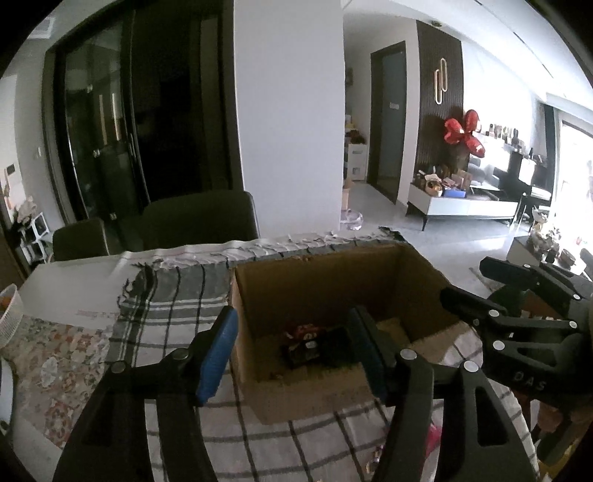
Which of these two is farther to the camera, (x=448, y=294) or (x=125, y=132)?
(x=125, y=132)

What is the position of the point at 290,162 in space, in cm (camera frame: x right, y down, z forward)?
(-2.2, -50.0, 121.2)

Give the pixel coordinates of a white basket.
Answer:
(9, 315)

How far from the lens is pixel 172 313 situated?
1.240 ft

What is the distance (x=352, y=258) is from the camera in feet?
0.903

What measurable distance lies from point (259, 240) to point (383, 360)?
52.8cm

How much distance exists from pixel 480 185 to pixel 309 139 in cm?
254.7

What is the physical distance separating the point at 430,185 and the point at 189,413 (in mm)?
2361

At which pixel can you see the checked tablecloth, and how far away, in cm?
[174,319], 36.5 cm

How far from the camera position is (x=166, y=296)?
16.24 inches

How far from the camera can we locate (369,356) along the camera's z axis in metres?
0.085

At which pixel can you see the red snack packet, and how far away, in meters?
(302, 334), 0.309 meters

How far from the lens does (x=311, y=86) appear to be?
979mm

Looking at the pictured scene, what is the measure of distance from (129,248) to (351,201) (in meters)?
2.411

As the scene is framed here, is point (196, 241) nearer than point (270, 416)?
No

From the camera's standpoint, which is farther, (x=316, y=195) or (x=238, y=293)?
(x=316, y=195)

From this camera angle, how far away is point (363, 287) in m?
0.307

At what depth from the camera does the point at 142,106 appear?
38.03 inches

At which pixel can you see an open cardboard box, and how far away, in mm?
[319,286], 288 mm

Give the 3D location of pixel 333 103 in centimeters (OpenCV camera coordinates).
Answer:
(21.4, -81.5, 104.4)

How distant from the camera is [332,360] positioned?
284 millimetres

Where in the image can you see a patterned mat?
[56,356]
